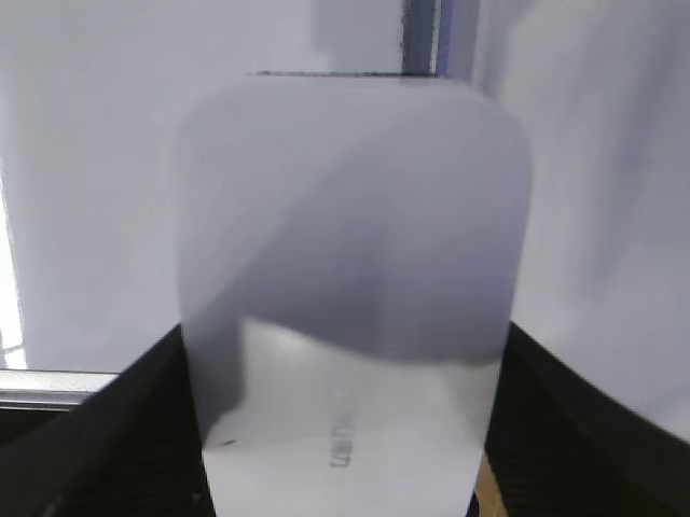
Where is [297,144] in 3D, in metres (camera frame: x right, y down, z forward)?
(-0.008, -0.016, 0.088)

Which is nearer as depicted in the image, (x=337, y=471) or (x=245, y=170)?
(x=245, y=170)

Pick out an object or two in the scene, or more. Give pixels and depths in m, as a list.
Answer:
- eraser [356,270]: 0.094 m

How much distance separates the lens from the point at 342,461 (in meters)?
0.110

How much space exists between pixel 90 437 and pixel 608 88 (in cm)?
22.1

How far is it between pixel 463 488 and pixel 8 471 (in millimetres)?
85

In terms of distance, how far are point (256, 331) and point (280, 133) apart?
0.122 ft

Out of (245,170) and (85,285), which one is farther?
(85,285)

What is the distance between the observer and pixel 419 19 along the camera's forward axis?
0.203m

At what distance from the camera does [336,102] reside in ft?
0.284

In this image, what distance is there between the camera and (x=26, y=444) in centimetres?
7.3

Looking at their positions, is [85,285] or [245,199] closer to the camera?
[245,199]

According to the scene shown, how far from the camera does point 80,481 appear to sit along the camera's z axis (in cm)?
6.3

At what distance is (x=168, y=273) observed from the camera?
237mm

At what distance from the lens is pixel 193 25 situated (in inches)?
8.06

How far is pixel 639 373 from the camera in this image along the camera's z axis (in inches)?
10.27

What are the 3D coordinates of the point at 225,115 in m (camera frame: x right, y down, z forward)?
(-0.020, -0.020, 0.088)
